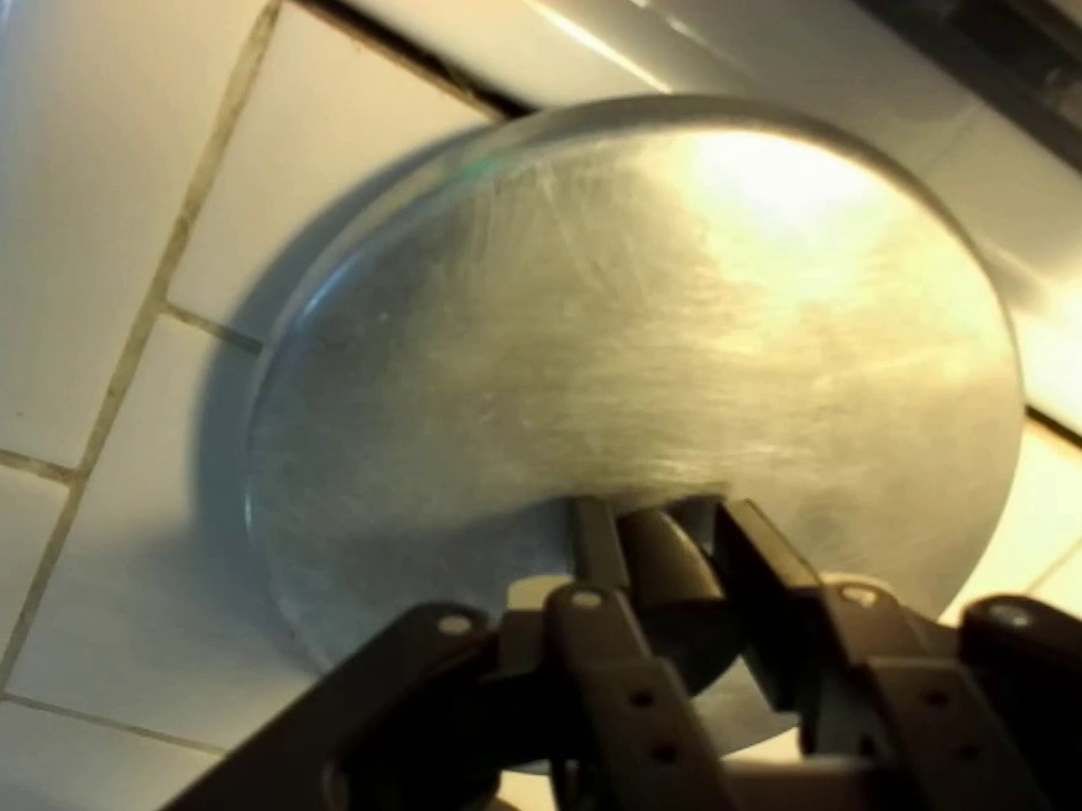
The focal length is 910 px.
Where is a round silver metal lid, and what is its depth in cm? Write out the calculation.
Pixel: (653, 307)
Edges: (252, 400), (1010, 338)
Apparent size = sqrt((1010 - 252)**2 + (400 - 338)**2) = 761 px
Physical size ~ 13.3 cm
Distance = focal length * physical size / apparent size = 910 * 13.3 / 761 = 15.9 cm
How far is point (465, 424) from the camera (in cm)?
15.7
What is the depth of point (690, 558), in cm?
15.6
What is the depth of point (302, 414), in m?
0.154
